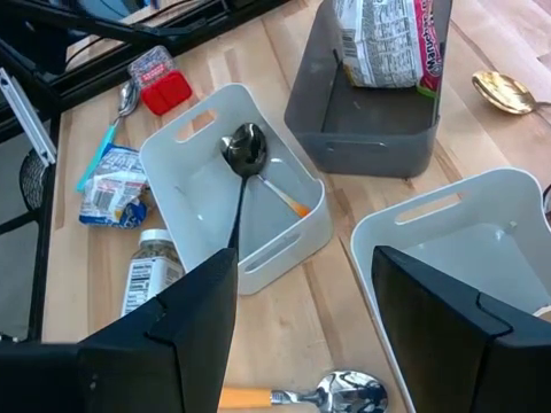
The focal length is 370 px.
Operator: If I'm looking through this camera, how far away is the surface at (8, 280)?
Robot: 1720 mm
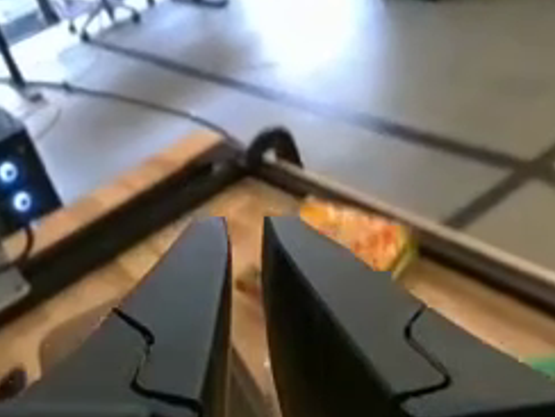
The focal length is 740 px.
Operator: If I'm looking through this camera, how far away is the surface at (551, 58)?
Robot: 3000 mm
